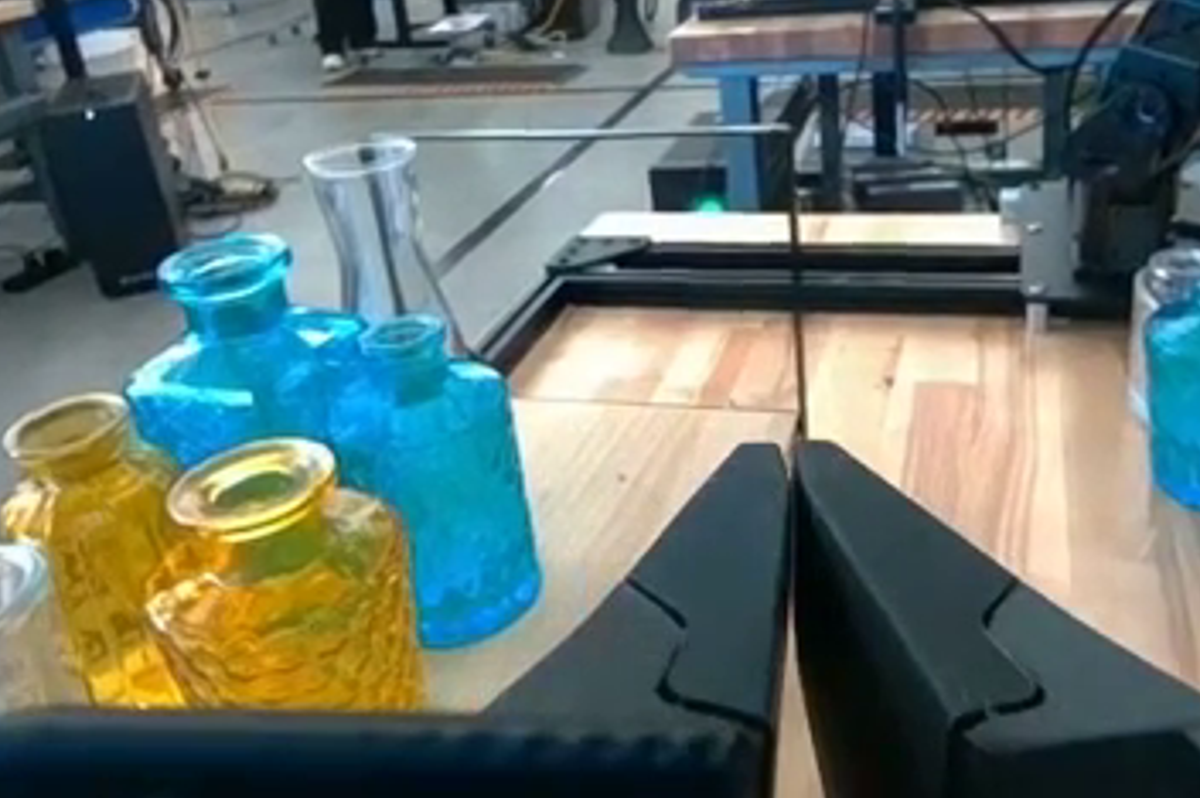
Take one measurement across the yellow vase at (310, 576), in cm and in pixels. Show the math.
Physical span ≈ 6.5 cm
Opposite edges: (168, 576), (407, 576)
Span in pixels = 407 - 168 = 239 px
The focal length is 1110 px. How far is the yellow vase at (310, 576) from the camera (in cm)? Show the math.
Distance from the camera = focal length * physical span / span in pixels = 1110 * 6.5 / 239 = 30.2 cm
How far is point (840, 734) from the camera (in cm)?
8.2
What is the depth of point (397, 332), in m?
0.392
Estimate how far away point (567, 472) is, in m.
0.482
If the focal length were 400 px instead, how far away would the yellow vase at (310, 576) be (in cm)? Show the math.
Distance from the camera = focal length * physical span / span in pixels = 400 * 6.5 / 239 = 10.9 cm
